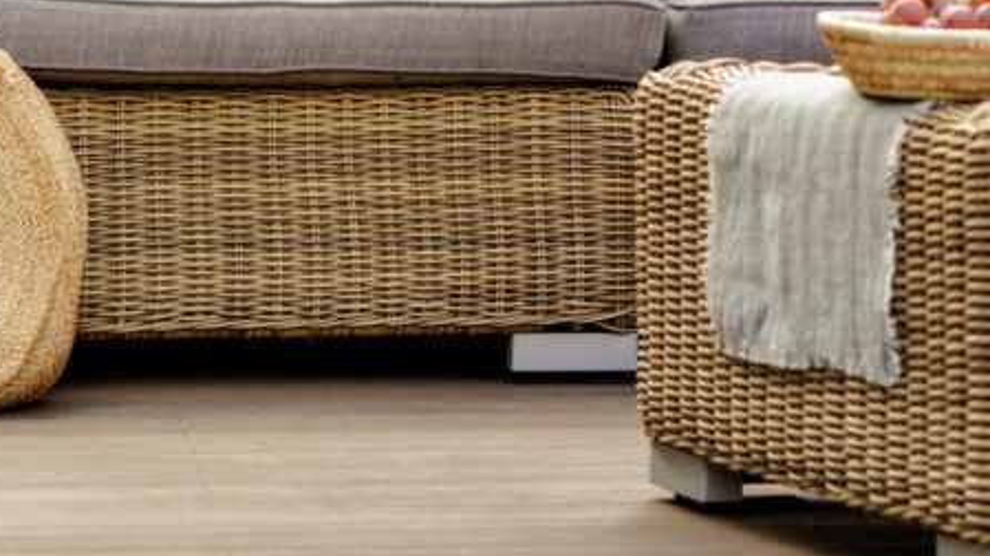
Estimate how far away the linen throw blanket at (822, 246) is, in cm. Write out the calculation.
Edge pixels: (813, 70), (795, 371)
Physical size ≈ 30.1 cm
Apparent size = √((813 − 795)² + (371 − 70)²) = 302 px
Focal length ≈ 5550 px
Distance from the camera = focal length × physical size ÷ apparent size = 5550 × 30.1 ÷ 302 = 553.2 cm
